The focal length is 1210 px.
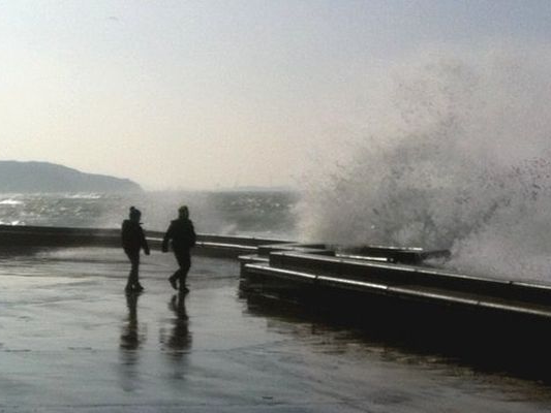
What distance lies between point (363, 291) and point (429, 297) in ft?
5.20

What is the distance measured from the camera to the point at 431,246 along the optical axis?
28086mm

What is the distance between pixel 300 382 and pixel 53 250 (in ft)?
73.6

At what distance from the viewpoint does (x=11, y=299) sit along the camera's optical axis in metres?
15.7

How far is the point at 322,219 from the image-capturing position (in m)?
32.2

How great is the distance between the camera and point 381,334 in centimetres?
1224

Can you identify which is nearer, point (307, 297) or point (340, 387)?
point (340, 387)

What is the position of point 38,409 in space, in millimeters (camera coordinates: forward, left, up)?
(7506, 1466, -1258)

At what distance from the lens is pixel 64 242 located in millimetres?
32870

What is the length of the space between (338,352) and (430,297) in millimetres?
1537

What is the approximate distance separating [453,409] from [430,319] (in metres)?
4.12

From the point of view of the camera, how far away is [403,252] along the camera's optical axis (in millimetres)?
19310

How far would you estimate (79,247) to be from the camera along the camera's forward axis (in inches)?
1258

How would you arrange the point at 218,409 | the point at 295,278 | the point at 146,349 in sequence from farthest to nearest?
the point at 295,278 > the point at 146,349 > the point at 218,409

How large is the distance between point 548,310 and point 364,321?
11.5 feet

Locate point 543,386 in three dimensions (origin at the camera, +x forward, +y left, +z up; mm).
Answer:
(8825, -1945, -1310)

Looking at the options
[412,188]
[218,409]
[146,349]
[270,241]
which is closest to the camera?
[218,409]

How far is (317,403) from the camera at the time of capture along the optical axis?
8.00m

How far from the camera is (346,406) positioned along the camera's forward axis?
25.9 feet

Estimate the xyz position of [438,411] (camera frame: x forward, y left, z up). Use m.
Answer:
(7.76, -1.04, -1.31)

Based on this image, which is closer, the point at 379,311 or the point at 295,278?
the point at 379,311

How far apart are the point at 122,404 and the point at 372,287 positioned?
5.85 m

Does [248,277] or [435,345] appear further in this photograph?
[248,277]
